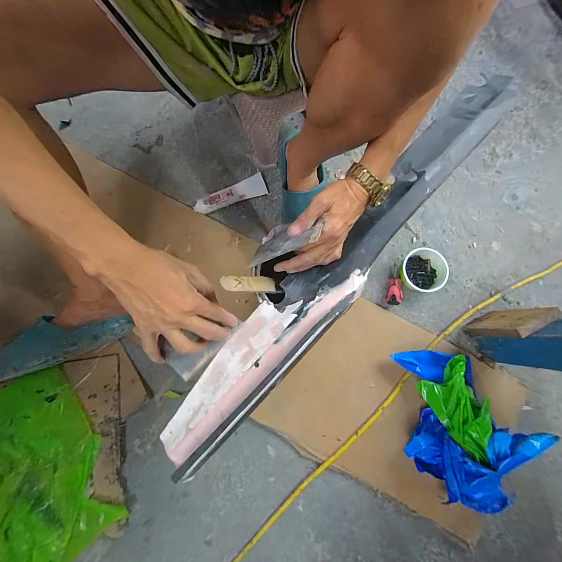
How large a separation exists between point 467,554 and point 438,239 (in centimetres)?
62.0

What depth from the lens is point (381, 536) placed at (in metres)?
0.52

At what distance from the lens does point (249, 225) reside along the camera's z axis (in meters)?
0.66

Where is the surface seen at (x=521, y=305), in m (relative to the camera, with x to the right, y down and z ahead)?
(0.542, 0.055, 0.596)

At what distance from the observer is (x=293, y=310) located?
384 millimetres

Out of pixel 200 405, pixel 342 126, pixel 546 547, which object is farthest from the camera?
pixel 546 547

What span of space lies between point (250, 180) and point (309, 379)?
0.46 metres

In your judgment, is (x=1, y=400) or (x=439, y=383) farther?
(x=1, y=400)

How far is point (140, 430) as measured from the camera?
1.895ft

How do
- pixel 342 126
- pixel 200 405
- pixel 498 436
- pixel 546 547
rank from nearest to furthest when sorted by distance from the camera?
pixel 342 126 < pixel 200 405 < pixel 498 436 < pixel 546 547

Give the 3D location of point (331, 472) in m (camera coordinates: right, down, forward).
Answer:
(0.103, 0.380, 0.546)

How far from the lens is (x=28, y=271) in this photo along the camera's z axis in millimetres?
688

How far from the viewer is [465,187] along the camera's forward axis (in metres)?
0.65

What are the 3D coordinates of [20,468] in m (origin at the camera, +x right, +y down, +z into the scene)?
(-0.490, 0.355, 0.554)

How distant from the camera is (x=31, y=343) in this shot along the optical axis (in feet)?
1.67

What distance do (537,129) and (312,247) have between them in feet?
2.50

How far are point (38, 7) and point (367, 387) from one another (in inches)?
29.19

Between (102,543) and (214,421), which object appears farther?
(102,543)

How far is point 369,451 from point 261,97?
704 mm

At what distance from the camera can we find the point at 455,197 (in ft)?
2.12

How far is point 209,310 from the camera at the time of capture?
0.33m

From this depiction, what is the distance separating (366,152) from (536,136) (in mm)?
646

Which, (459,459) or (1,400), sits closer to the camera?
(459,459)
